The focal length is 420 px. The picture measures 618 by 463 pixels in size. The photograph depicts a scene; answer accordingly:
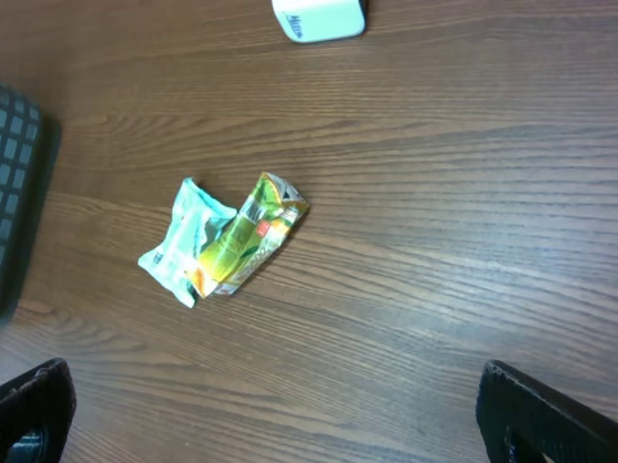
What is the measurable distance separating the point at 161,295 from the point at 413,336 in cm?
28.8

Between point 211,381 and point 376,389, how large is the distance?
175mm

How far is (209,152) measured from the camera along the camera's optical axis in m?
0.49

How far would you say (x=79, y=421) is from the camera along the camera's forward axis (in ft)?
1.63

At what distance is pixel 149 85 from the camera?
0.56 meters

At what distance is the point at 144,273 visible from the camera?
1.634 feet

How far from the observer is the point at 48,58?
66.6cm

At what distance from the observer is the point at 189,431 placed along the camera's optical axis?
43.5cm

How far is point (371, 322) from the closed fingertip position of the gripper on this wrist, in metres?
0.30

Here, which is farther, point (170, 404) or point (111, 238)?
point (111, 238)

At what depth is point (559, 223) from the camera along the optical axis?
1.127ft

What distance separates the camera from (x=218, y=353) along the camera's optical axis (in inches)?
17.28

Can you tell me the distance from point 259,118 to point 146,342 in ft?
0.96

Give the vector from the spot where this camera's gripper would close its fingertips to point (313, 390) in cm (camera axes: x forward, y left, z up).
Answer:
(29.8, -1.2, -11.5)

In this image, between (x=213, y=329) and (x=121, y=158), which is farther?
(x=121, y=158)

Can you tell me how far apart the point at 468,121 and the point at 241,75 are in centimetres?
26.5

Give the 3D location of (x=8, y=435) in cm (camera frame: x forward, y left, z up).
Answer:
(6.9, 5.3, -3.6)

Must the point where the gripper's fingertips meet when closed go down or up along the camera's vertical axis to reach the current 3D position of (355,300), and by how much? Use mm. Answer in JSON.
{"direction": "down", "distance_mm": 30}

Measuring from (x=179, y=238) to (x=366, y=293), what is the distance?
0.21 m

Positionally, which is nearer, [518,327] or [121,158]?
[518,327]

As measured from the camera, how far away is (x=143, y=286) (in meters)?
0.49

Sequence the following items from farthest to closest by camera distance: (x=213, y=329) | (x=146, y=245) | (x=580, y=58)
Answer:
1. (x=146, y=245)
2. (x=213, y=329)
3. (x=580, y=58)

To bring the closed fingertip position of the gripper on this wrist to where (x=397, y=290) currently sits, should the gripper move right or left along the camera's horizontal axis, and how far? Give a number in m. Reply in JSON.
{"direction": "right", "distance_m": 0.086}

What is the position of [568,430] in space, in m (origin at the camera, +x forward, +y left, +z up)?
(0.070, -0.041, -0.032)

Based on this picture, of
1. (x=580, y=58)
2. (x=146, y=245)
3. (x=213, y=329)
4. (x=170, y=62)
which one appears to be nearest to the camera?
(x=580, y=58)

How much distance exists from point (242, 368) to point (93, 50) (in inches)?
21.15

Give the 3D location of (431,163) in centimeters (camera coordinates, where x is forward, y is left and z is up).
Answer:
(39.0, -11.1, 6.2)
